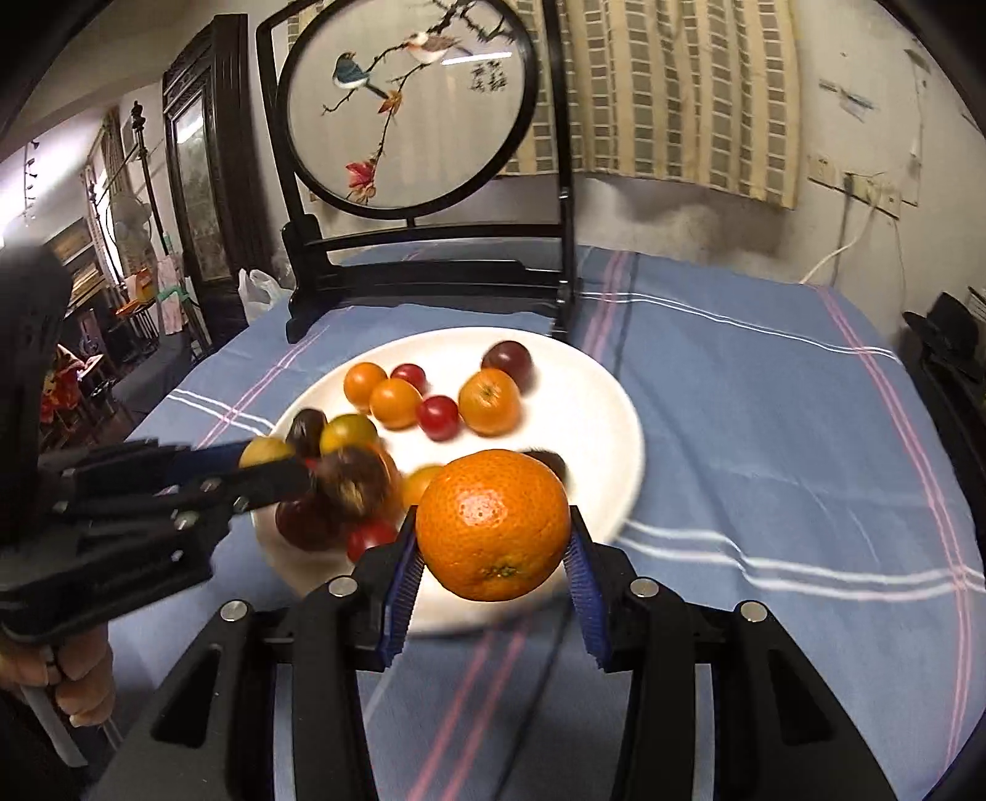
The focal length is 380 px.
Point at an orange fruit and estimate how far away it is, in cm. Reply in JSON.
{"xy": [494, 524], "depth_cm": 9.0}
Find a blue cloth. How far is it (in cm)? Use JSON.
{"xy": [799, 482], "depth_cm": 20.3}
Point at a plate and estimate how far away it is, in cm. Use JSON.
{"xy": [580, 413], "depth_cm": 26.0}
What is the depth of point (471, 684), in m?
0.15
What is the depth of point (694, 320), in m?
0.37
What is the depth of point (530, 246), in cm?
55.5
